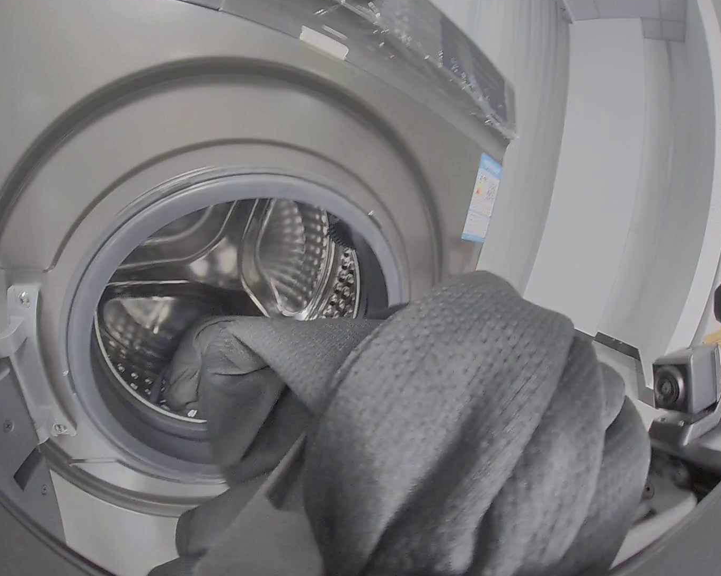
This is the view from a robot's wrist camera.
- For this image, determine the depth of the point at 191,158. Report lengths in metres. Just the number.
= 0.144
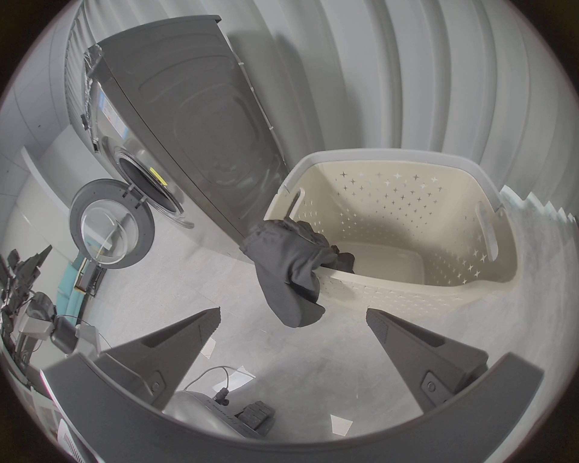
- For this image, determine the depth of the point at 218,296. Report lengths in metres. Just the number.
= 0.621
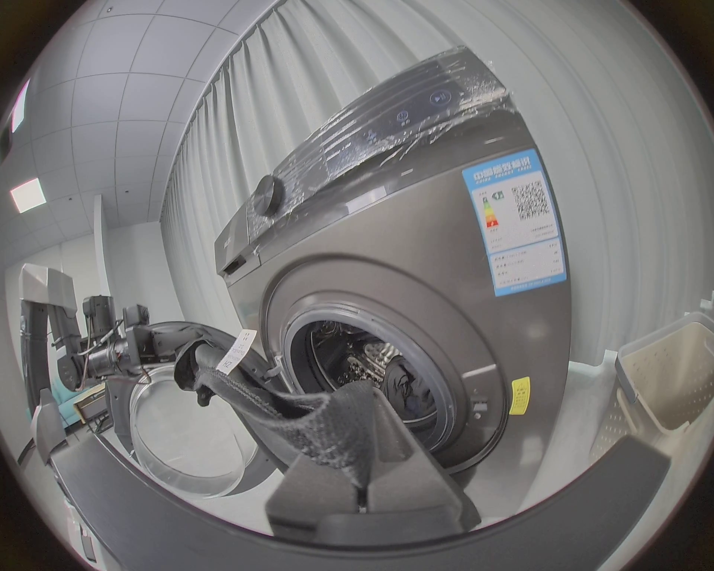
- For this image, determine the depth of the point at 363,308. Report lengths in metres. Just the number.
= 0.236
